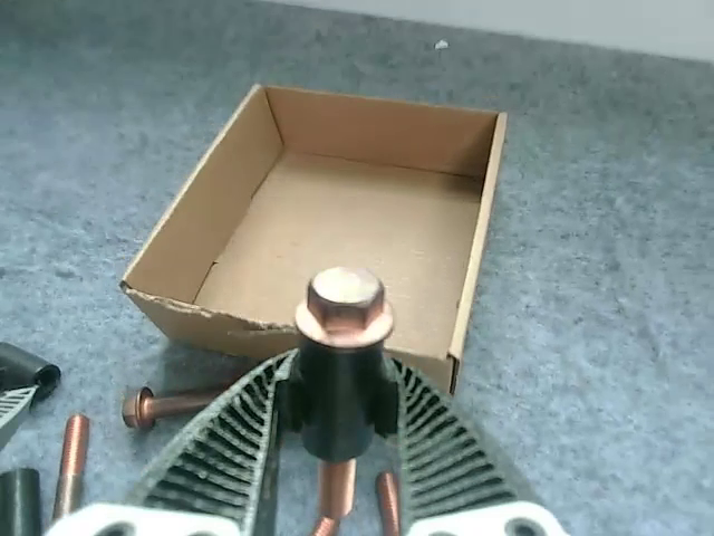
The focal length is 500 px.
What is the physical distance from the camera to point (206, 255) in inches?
11.00

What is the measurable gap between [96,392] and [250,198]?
0.449 ft

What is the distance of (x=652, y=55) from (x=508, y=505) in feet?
1.34

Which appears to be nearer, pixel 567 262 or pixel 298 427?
pixel 298 427

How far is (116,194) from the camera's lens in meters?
0.34

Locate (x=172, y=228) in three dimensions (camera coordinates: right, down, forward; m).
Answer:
(-0.097, -0.020, 0.247)

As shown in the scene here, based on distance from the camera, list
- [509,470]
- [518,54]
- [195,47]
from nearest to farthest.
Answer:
1. [509,470]
2. [518,54]
3. [195,47]

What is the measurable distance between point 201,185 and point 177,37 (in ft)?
0.86

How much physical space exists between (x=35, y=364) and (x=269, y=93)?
7.66 inches

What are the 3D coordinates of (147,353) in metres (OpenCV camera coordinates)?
(-0.116, 0.044, 0.263)

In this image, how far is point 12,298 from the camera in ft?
0.96

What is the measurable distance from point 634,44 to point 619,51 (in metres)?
0.01

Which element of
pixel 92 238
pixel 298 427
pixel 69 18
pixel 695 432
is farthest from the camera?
pixel 69 18

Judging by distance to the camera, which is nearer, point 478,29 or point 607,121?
point 607,121

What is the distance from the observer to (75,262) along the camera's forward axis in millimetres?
304

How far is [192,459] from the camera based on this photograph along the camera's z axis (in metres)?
0.09

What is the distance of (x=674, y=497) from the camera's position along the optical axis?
8.05 inches

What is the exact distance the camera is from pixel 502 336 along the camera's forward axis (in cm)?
25.2

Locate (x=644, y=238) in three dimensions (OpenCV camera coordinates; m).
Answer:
(0.152, -0.017, 0.280)

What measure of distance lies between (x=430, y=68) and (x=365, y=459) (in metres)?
0.30

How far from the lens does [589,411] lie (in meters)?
0.23

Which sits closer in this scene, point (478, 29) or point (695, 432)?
point (695, 432)

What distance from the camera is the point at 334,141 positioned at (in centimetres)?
32.3
